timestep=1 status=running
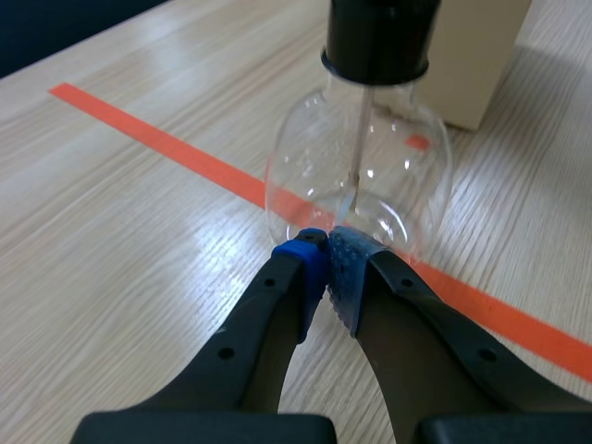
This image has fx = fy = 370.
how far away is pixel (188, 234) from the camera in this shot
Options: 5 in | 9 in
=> 9 in
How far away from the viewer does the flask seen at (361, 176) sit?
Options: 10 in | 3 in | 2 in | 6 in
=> 6 in
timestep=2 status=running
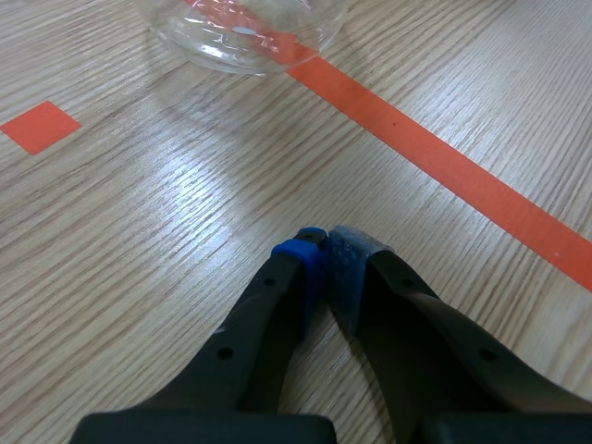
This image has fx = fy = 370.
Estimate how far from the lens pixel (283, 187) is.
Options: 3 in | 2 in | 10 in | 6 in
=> 6 in
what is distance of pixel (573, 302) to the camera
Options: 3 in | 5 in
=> 5 in
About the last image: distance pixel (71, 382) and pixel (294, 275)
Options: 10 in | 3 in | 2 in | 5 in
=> 3 in
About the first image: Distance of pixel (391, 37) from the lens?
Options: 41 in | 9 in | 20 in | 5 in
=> 5 in
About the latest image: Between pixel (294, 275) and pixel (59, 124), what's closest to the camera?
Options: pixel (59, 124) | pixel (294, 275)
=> pixel (294, 275)
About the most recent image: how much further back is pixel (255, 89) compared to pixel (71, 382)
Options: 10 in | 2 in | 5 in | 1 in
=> 2 in
